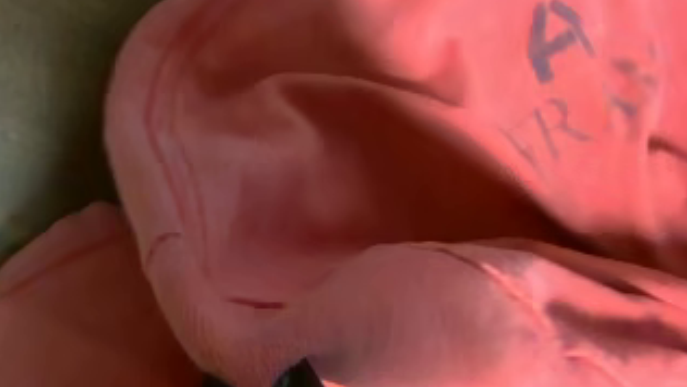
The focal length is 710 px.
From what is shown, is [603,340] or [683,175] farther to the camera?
[683,175]

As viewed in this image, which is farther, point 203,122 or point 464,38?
point 464,38

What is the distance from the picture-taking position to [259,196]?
0.207m

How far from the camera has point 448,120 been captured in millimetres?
241

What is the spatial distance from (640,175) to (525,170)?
55 millimetres

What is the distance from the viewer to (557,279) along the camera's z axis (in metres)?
0.253

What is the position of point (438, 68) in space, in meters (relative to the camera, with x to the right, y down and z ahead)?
(0.031, -0.042, 0.241)

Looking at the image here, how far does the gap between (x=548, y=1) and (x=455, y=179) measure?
75mm

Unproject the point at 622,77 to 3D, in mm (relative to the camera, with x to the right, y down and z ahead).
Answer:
(104, -44, 276)

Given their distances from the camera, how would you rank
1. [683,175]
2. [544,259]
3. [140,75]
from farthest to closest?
[683,175]
[544,259]
[140,75]

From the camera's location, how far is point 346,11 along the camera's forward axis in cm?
22.7

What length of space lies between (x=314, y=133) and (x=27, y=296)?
0.319ft

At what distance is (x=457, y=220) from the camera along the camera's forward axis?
248mm

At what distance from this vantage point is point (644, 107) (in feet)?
0.923

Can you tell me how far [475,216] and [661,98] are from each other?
0.097 m

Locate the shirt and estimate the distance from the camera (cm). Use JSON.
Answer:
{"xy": [472, 138], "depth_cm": 24.5}

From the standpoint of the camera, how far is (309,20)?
22.2cm

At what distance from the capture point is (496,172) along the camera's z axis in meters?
0.251
